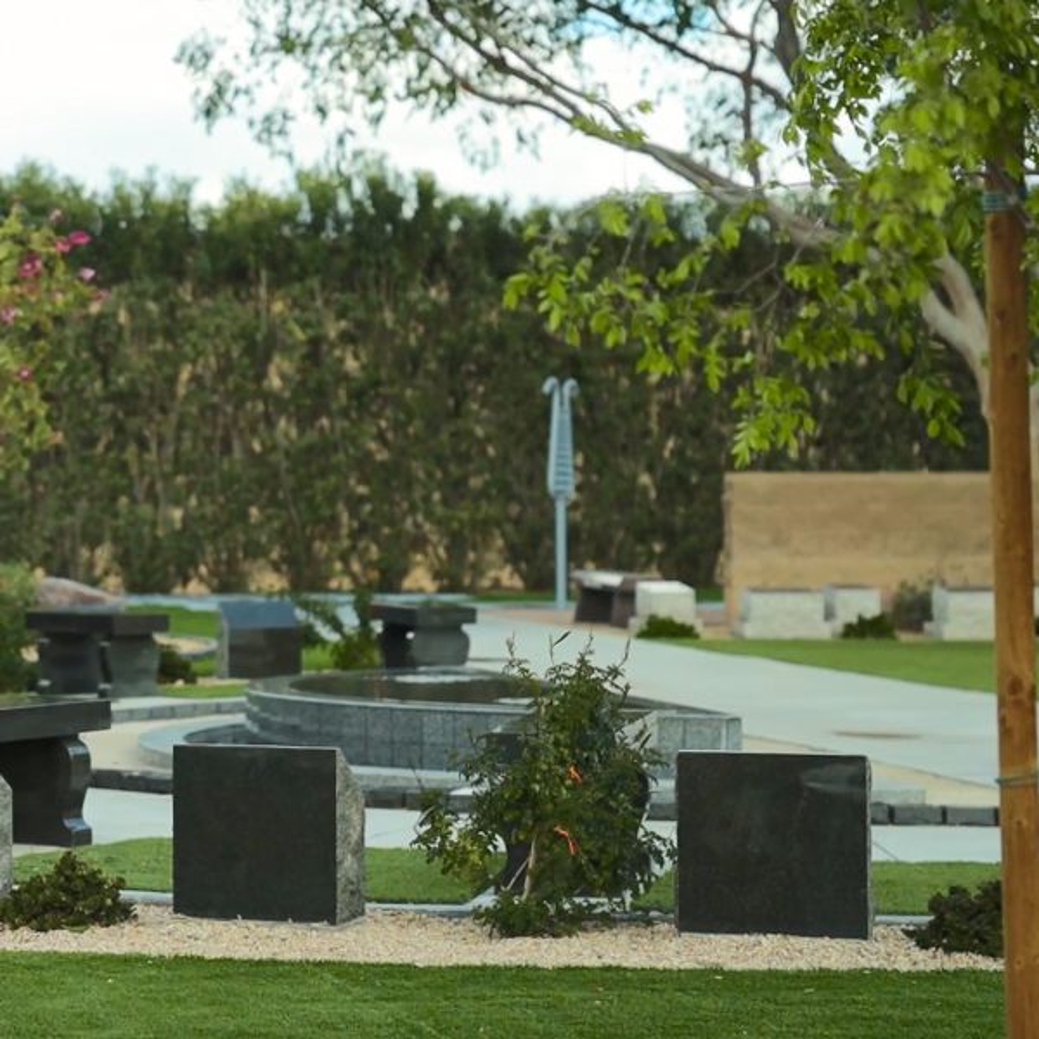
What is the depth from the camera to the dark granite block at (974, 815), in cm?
1207.8
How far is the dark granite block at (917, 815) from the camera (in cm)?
1207.8
